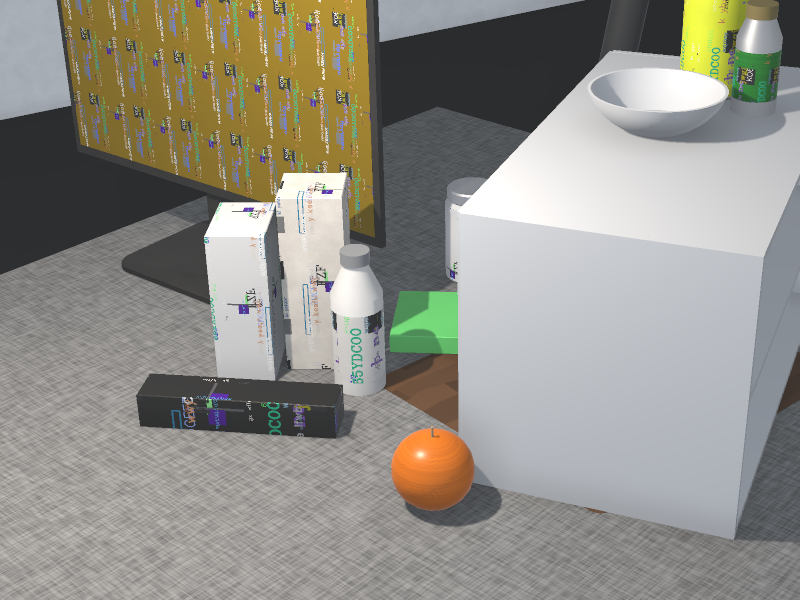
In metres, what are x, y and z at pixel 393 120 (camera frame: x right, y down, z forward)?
(-0.021, -0.590, 4.541)

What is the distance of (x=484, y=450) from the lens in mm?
1258

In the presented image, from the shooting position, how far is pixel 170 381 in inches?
54.49

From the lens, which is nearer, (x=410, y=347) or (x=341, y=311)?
(x=341, y=311)

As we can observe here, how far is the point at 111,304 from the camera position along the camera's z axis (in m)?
1.621

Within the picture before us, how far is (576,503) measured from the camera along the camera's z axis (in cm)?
124.2

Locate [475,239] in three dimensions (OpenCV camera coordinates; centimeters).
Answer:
(6.4, -5.1, 116.5)

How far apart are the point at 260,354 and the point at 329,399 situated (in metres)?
0.126

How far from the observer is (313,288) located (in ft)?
4.687

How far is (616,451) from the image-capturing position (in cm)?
120.1

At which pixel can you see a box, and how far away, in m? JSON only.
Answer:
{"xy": [241, 405], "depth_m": 1.349}

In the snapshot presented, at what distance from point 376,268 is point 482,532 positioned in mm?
546

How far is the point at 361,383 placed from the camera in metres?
1.415

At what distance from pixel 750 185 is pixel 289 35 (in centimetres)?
53.9

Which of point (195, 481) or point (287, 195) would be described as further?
point (287, 195)

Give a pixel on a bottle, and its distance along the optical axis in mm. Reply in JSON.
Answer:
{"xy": [757, 61], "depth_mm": 1326}

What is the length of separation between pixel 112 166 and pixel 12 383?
285.6 cm

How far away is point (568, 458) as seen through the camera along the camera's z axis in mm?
1225

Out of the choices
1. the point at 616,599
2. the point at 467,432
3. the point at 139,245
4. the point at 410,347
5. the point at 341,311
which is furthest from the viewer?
the point at 139,245
